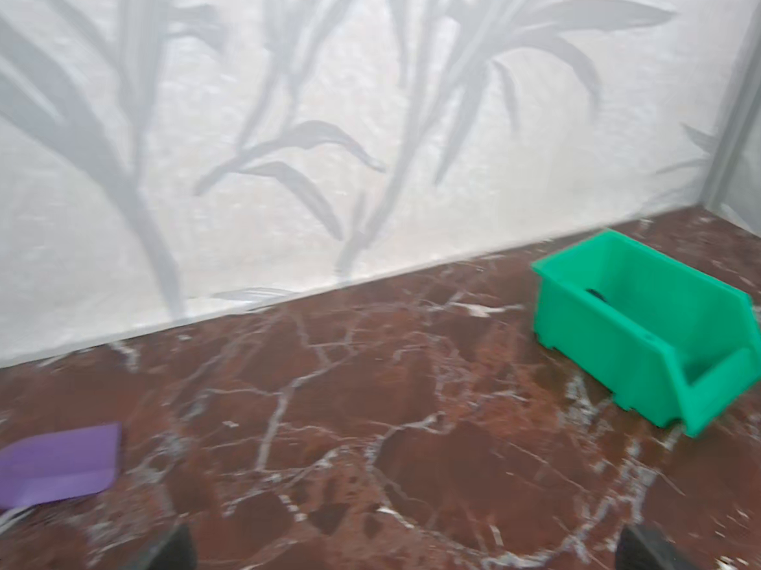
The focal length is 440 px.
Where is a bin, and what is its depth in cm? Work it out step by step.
Location: (613, 350)
Opposite edges: (612, 393), (678, 261)
Size in the image = sqrt((678 - 612)**2 + (393 - 261)**2) = 148 px
Real size ~ 13.8 cm
Depth = focal length * real size / size in the image = 440 * 13.8 / 148 = 41.0 cm
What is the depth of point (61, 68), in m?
0.378
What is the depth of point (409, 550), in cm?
30.2
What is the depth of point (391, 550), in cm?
30.2
